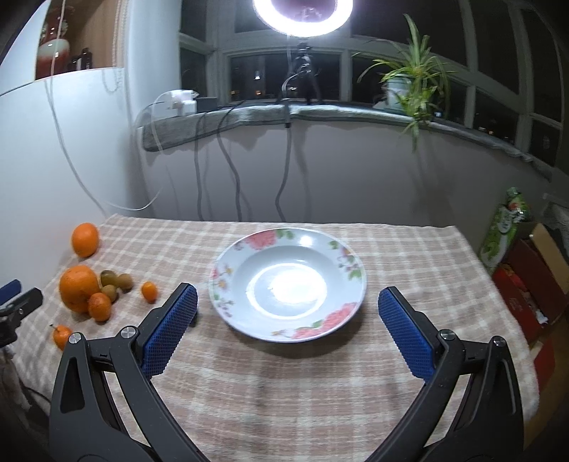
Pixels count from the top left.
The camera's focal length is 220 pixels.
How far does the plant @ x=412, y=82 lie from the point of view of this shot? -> 33.7 cm
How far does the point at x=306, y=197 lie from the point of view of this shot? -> 56.4 cm
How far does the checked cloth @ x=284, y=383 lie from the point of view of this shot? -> 16.2 cm
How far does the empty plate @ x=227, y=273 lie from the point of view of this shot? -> 25.7 cm
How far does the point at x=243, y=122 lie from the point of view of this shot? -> 45.1 cm
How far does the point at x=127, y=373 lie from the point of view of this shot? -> 4.1 cm
